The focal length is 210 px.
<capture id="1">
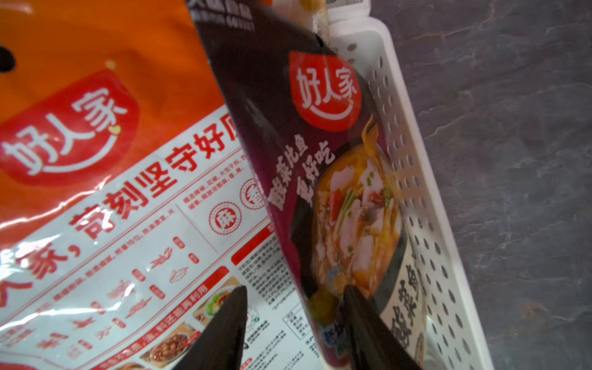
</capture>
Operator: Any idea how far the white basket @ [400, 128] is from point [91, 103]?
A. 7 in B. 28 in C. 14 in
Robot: A
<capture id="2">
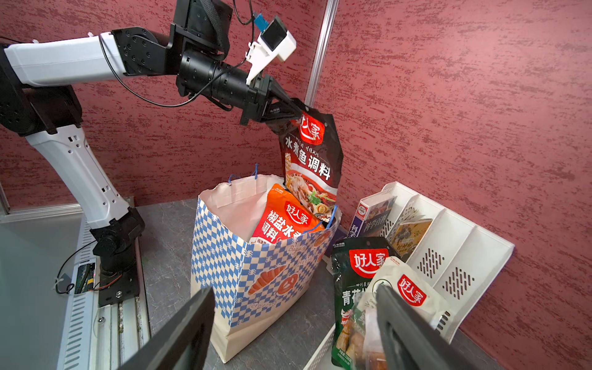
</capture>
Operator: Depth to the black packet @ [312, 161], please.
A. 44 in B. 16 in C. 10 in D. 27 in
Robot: B
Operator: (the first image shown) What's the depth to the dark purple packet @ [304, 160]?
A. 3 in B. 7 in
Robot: A
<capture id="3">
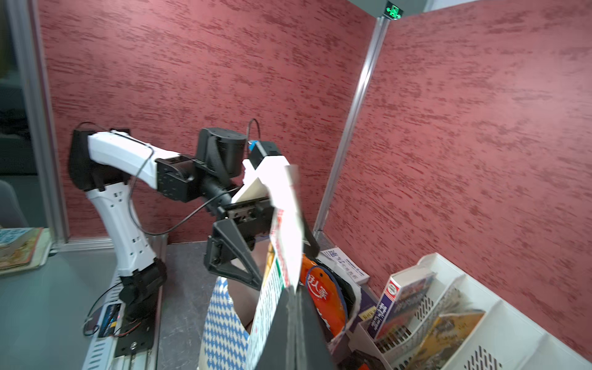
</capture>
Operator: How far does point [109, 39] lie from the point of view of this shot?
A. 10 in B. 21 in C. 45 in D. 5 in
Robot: B
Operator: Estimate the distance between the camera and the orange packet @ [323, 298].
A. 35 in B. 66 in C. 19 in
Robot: C
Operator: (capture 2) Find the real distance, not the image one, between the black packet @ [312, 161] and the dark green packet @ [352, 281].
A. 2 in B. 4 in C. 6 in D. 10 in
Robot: D
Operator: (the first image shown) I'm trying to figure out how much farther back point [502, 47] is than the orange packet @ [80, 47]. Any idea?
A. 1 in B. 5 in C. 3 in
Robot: B
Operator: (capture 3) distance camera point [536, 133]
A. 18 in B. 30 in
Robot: A
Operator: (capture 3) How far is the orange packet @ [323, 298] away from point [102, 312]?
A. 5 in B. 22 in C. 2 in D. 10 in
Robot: B
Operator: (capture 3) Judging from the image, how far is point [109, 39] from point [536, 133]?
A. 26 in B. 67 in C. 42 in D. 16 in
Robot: C
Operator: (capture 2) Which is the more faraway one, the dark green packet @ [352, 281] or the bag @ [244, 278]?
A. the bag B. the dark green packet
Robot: B
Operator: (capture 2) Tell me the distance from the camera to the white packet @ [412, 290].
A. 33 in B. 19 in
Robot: B
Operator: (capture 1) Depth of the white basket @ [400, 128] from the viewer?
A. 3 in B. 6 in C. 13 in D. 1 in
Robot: B
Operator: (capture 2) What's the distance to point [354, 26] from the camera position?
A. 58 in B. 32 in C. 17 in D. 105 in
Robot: B
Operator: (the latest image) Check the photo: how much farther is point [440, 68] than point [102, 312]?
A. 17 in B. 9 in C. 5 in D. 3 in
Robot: C
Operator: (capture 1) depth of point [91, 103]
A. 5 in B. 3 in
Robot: B
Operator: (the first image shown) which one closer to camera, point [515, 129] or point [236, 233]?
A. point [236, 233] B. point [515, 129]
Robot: A
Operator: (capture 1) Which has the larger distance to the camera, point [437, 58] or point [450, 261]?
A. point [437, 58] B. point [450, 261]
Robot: A
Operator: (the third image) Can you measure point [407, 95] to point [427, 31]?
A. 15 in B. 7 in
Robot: B
